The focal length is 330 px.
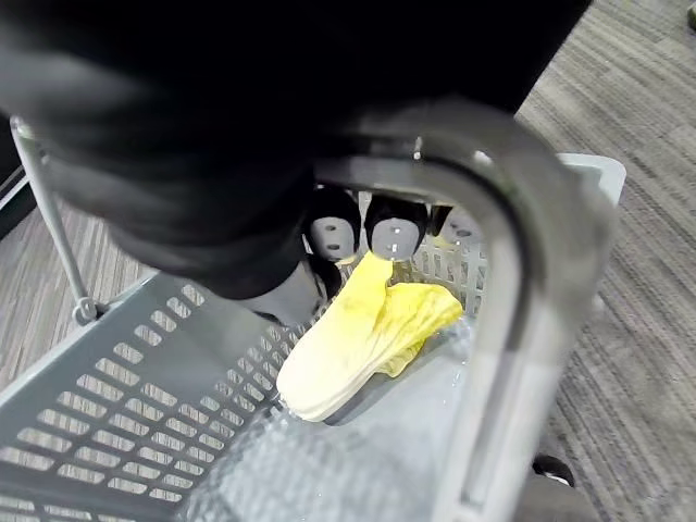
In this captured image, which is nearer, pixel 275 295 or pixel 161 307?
pixel 275 295

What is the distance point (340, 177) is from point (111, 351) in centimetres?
22.8

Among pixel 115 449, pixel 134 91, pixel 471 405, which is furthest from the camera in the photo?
pixel 115 449

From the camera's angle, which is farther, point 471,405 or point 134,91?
point 471,405

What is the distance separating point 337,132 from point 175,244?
3.8cm

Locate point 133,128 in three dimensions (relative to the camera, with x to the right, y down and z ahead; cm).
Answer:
(-2.9, -2.0, 4.6)

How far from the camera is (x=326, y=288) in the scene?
0.116 meters

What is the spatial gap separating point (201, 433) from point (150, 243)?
281 mm

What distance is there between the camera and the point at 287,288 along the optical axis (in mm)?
91

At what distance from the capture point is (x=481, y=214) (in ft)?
0.190

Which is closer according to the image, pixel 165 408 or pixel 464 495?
pixel 464 495

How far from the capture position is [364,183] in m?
0.066

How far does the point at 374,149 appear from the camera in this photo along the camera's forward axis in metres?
0.062

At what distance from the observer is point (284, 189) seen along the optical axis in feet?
0.211

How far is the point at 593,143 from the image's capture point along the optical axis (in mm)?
680

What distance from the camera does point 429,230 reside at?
0.349ft

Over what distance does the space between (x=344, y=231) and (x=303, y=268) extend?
1.7 cm

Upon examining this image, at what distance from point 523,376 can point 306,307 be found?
6.2cm

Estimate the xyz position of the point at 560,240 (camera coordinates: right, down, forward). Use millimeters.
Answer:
(34, -5, 51)

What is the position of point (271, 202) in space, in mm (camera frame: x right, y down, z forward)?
(-13, -14, 64)

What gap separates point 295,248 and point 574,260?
5.6cm

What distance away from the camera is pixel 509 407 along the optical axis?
0.062m

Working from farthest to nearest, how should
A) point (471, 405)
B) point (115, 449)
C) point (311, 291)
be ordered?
point (115, 449)
point (311, 291)
point (471, 405)
